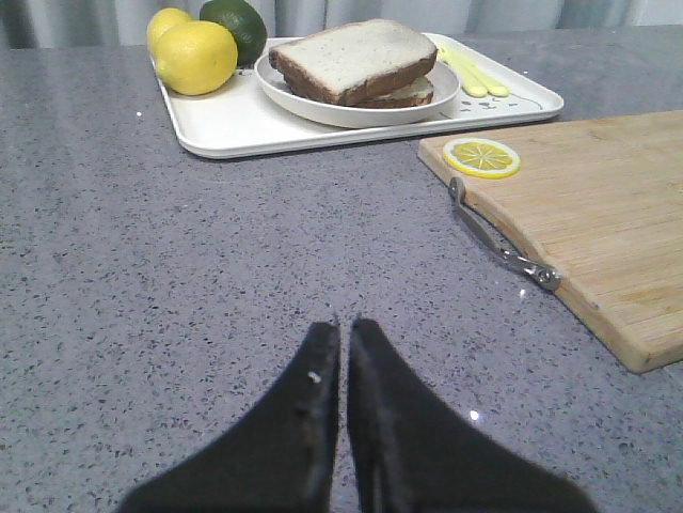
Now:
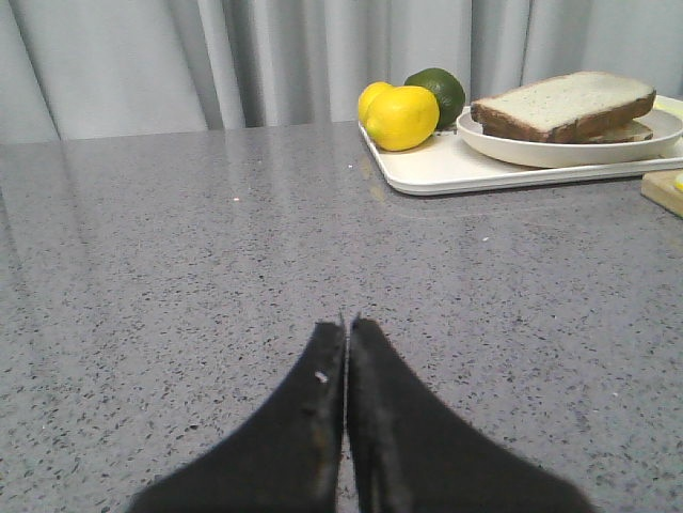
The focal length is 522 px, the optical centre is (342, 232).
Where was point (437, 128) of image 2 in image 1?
[238, 66]
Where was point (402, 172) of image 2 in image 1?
[197, 130]
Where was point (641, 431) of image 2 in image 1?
hidden
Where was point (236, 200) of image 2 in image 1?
out of view
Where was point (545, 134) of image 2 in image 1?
[336, 96]
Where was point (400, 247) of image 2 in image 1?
[189, 229]
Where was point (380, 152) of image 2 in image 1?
[173, 98]
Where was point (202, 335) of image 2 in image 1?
out of view
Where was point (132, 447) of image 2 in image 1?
out of view
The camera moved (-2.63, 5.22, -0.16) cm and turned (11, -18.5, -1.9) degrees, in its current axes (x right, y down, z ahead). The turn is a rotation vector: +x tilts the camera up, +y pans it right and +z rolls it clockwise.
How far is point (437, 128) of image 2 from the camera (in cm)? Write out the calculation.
In image 1: (238, 66)
Lens distortion: small
Without the rotation = (238, 66) rotated by (-11, 18.5, 1.9) degrees = (413, 173)
Parallax in y = 173 - 128 = 45 px
Pixels from centre = 173 - 232 = -59 px
Depth = (focal length × move down - pixels from centre × move ahead) / parallax = (522 × 5.22 - (-59) × (-0.16)) / 45 = (2724.84 - 9.44) / 45 = 2715.4 / 45 = 60.3 cm
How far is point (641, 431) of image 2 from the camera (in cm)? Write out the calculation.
In image 1: hidden, so can't triangulate
Depth by eye ≈ 19.3 cm
